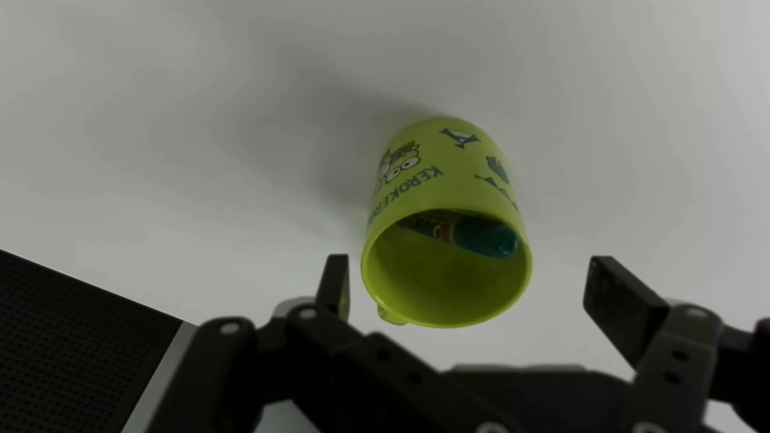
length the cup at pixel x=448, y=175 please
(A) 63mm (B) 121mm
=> B
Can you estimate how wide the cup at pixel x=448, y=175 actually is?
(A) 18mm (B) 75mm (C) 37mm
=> B
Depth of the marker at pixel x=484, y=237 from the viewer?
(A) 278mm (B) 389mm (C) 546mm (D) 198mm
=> D
